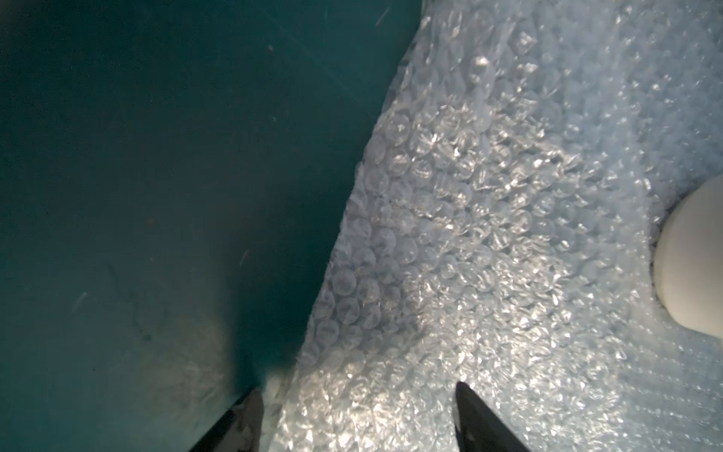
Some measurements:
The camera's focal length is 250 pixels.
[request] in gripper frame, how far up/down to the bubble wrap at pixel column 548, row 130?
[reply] 3.0in up
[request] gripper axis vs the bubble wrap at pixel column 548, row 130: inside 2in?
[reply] Nope
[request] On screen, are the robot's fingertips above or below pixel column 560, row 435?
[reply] Above
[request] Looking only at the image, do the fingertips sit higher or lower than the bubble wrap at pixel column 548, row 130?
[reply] Lower
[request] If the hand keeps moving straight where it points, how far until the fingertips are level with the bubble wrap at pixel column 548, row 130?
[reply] 1.5in
